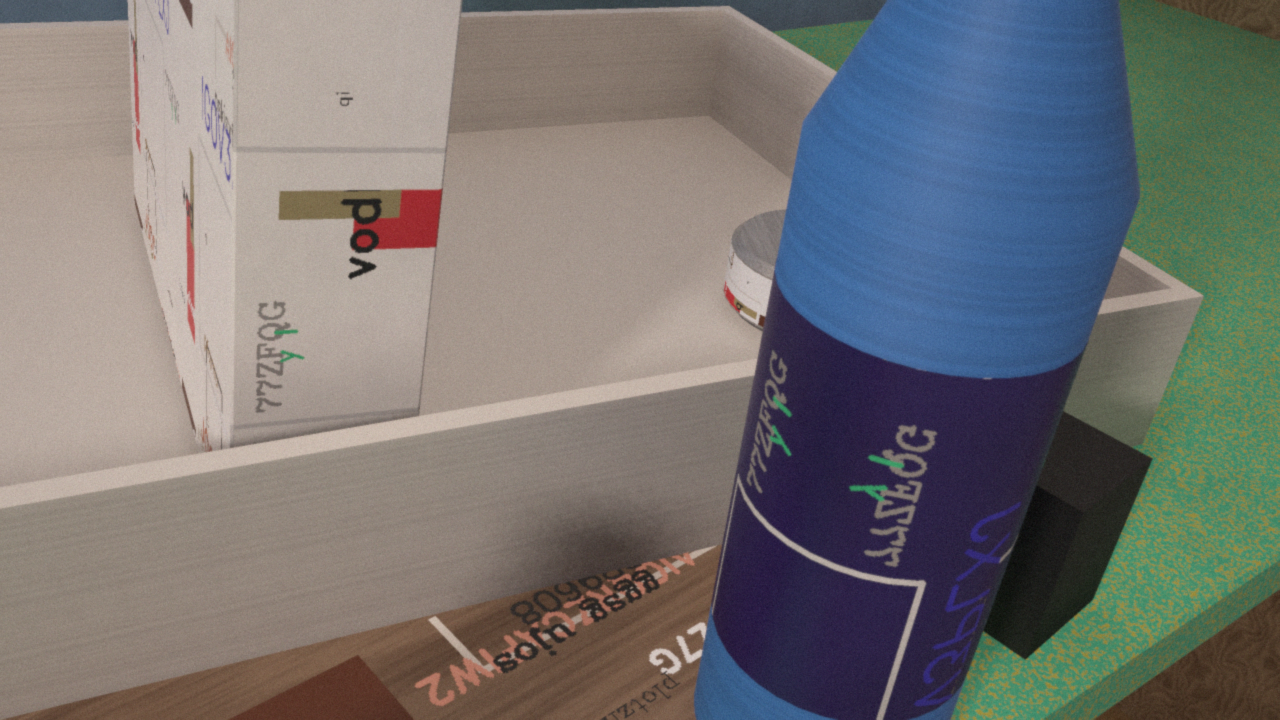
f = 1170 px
> Determine whether pixel <386, 311> is positioned at a distance of less than 30 inches from the camera. Return JSON.
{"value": true}
> Find out if pixel <720, 585> is farther than 5.4 inches from the camera
Return JSON.
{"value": true}
> Tell me which of pixel <1160, 338> and pixel <957, 453> sits nearer to the lens. Return JSON.
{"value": "pixel <957, 453>"}
> What's the camera-distance offset of pixel <1256, 265> beyond pixel <725, 462>? (Unit: inches) Return JSON.
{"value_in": 11.4}
> What distance is pixel <900, 666> from the camera at? (Unit: inches) Return JSON.
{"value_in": 11.8}
> What's the spatial distance between pixel <725, 462> and pixel <900, 666>? (Unit: inches) Return JSON.
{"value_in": 4.7}
